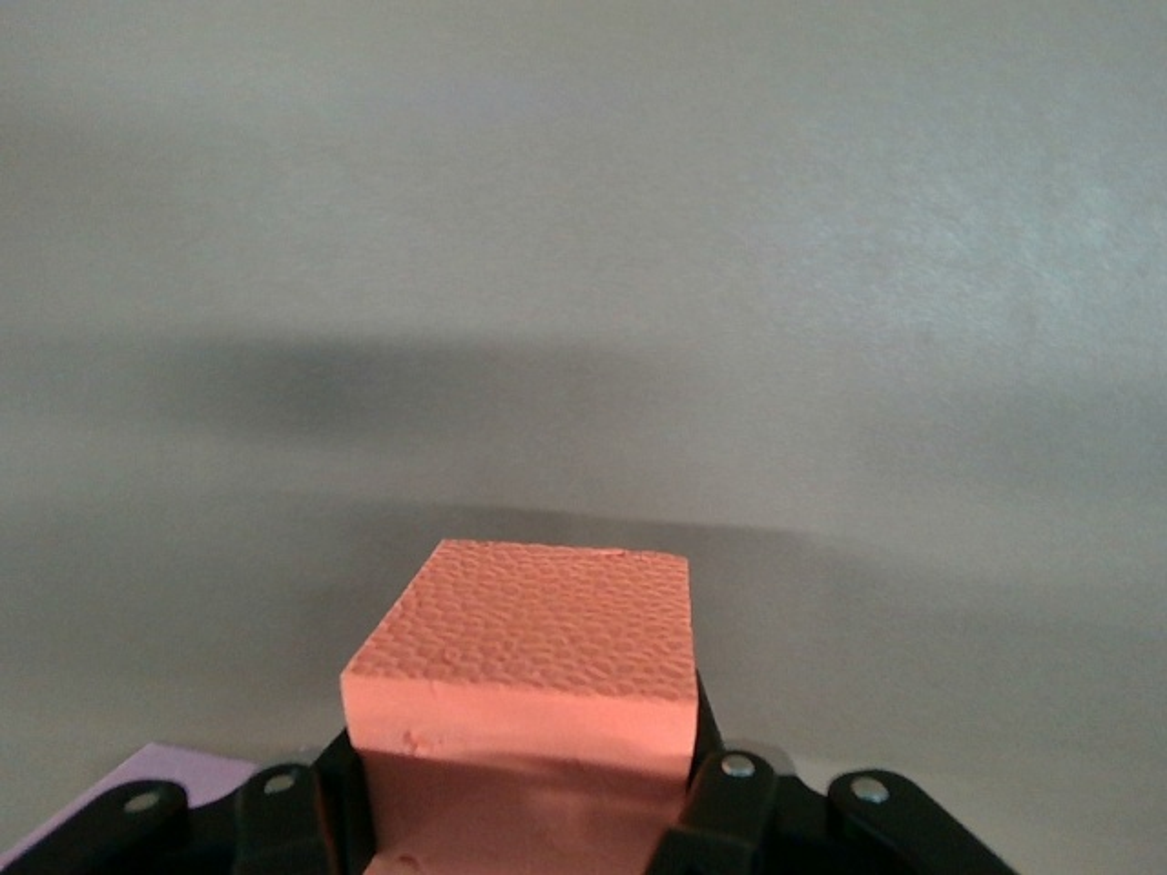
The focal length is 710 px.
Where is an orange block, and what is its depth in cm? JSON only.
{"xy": [529, 700], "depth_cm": 10.9}
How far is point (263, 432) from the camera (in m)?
0.231
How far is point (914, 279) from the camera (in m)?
0.199
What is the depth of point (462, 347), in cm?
21.8
